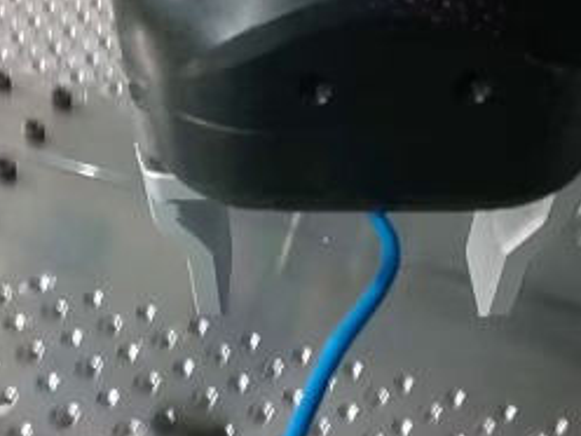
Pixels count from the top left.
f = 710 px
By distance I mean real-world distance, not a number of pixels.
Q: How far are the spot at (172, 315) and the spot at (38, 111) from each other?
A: approximately 5.4in
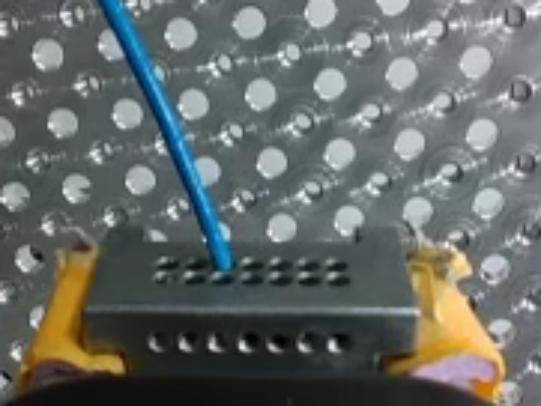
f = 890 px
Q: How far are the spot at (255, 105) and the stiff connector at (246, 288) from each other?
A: approximately 5.3in
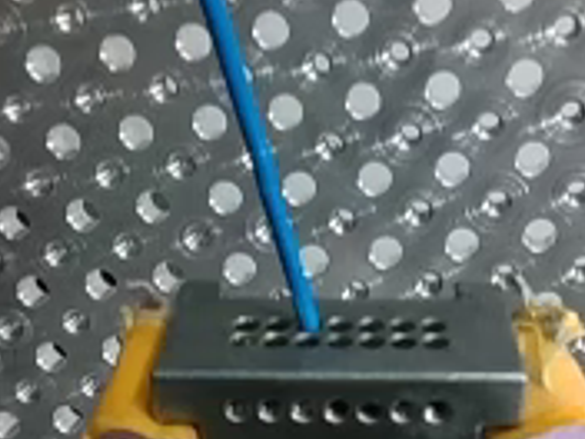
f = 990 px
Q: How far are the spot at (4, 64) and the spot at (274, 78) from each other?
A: approximately 2.8in
